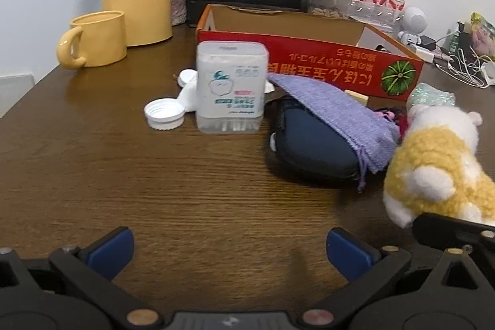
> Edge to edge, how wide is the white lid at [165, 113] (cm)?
3.8 cm
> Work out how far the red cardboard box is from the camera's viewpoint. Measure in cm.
35.2 cm
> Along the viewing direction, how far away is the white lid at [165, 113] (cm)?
28.4 cm
